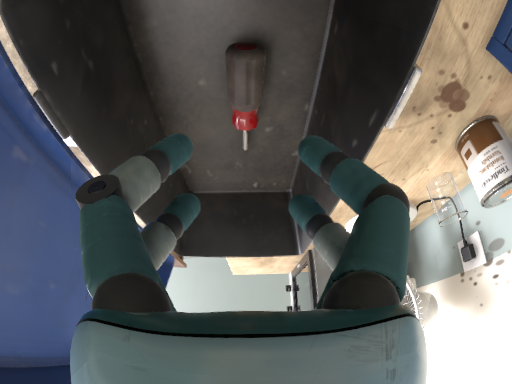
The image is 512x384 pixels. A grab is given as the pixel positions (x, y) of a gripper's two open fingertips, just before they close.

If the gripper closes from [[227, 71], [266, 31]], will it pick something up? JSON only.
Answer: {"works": false, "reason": "finger_hits_object"}

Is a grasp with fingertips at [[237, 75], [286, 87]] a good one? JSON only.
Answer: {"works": false, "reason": "finger_hits_object"}

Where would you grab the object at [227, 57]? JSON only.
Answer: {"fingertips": [[217, 83], [272, 82]]}

